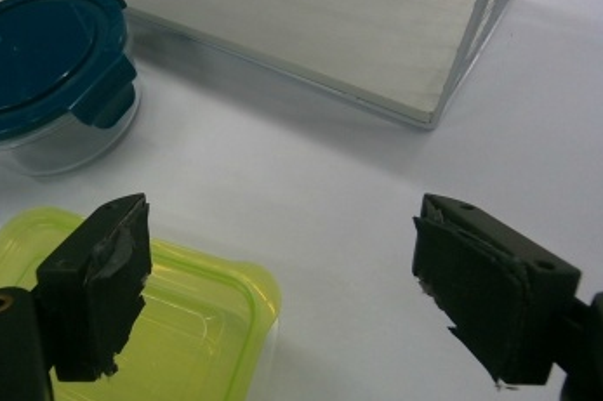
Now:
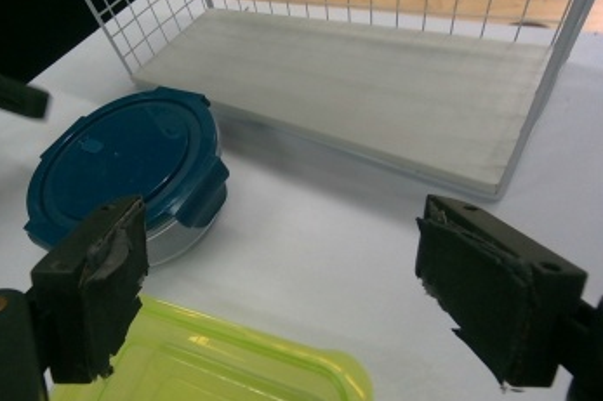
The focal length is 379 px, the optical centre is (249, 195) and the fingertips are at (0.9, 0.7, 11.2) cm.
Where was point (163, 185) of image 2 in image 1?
[62, 81]
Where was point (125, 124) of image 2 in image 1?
[28, 18]
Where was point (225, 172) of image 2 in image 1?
[132, 72]
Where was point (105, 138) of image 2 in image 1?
[4, 32]
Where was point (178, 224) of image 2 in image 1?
[76, 122]
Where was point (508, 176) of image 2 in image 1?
[442, 104]
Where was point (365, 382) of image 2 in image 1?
[275, 294]
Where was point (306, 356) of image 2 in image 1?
[218, 269]
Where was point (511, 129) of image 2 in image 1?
[451, 59]
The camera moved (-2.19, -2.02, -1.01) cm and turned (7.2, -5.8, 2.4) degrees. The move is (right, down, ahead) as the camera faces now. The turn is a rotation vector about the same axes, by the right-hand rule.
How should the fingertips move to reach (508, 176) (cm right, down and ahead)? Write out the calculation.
Match in image 1: (442, 104)
Lens distortion: small
With the camera's turn undone = (442, 104) rotated by (-7.2, 5.8, -2.4) degrees = (484, 140)
Disparity in y = 140 − 176 = -36 px
Pixels from centre = 140 − 195 = -55 px
Depth = (focal length × move down − pixels from centre × move ahead) ÷ disparity = (379 × (-2.02) − (-55) × (-1.01)) ÷ (-36) = (-765.58 − 55.55) ÷ (-36) = -821.13 ÷ (-36) = 22.8 cm
Right of the camera = (x − centre x) × depth ÷ focal length = (508 − 249) × 22.8 ÷ 379 = 15.6 cm
Down from the camera = (y − centre y) × depth ÷ focal length = (176 − 195) × 22.8 ÷ 379 = -1.1 cm
From the fingertips = (right, down, depth) − fingertips = (15.6, -1.1, 22.8) − (0.9, 0.7, 11.2) = (14.7, -1.8, 11.6) cm
Between the fingers? no
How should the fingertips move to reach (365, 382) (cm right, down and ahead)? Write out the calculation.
Match in image 1: (275, 294)
Lens distortion: small
With the camera's turn undone = (275, 294) rotated by (-7.2, 5.8, -2.4) degrees = (321, 347)
Disparity in x = 321 − 365 = -44 px
Pixels from centre = 321 − 249 = 72 px
Depth = (focal length × move right − pixels from centre × move ahead) ÷ disparity = (379 × (-2.19) − 72 × (-1.01)) ÷ (-44) = (-830.01 − (-72.72)) ÷ (-44) = -757.29 ÷ (-44) = 17.2 cm
Right of the camera = (x − centre x) × depth ÷ focal length = (365 − 249) × 17.2 ÷ 379 = 5.3 cm
Down from the camera = (y − centre y) × depth ÷ focal length = (382 − 195) × 17.2 ÷ 379 = 8.5 cm
From the fingertips = (right, down, depth) − fingertips = (5.3, 8.5, 17.2) − (0.9, 0.7, 11.2) = (4.4, 7.8, 6.0) cm
Between the fingers? no
